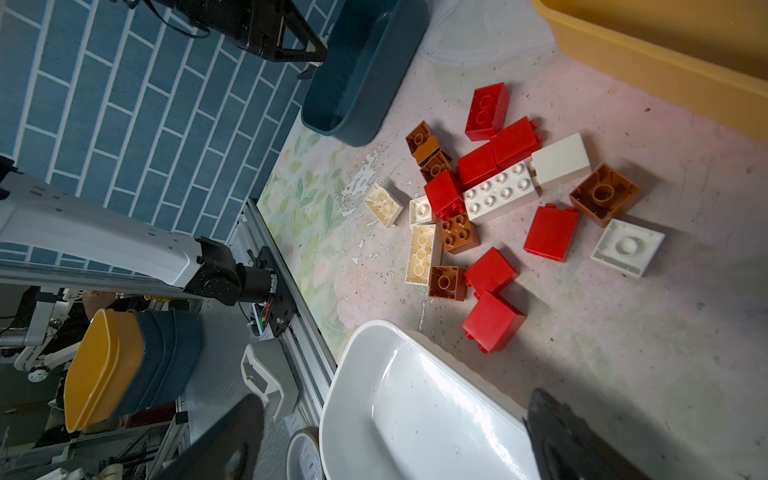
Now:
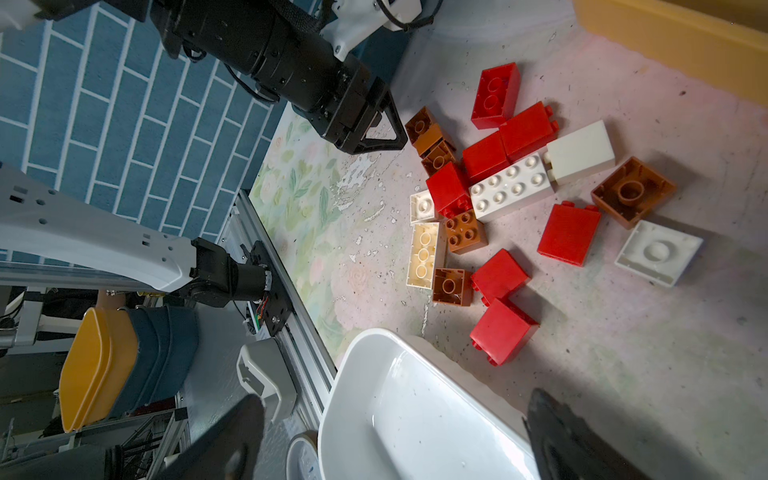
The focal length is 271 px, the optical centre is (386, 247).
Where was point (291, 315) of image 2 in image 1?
[294, 316]
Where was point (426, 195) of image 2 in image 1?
[424, 200]
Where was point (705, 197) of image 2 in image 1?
[667, 199]
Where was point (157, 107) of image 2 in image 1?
[175, 120]
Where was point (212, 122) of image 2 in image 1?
[225, 135]
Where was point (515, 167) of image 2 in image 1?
[503, 174]
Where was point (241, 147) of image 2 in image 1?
[250, 158]
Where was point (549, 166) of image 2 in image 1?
[533, 173]
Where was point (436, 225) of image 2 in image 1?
[433, 226]
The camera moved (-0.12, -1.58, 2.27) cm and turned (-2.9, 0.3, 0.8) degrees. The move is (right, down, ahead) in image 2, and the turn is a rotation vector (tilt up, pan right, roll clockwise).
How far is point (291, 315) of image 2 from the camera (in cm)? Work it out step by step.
In image 1: (294, 316)
Lens distortion: small
Without the rotation = (294, 316) rotated by (2.9, -0.3, -0.8) degrees = (294, 303)
Disparity in y = 303 − 315 = -12 px
Pixels from centre = 303 − 247 = 56 px
Depth = (focal length × move down − pixels from centre × move ahead) ÷ disparity = (271 × (-1.58) − 56 × 2.27) ÷ (-12) = (-428.18 − 127.12) ÷ (-12) = -555.3 ÷ (-12) = 46.3 cm
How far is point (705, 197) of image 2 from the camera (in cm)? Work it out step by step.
In image 1: (667, 199)
Lens distortion: small
Without the rotation = (667, 199) rotated by (2.9, -0.3, -0.8) degrees = (666, 181)
Disparity in x = 666 − 705 = -39 px
Pixels from centre = 666 − 386 = 280 px
Depth = (focal length × move right − pixels from centre × move ahead) ÷ disparity = (271 × (-0.12) − 280 × 2.27) ÷ (-39) = (-32.52 − 635.6) ÷ (-39) = -668.12 ÷ (-39) = 17.1 cm
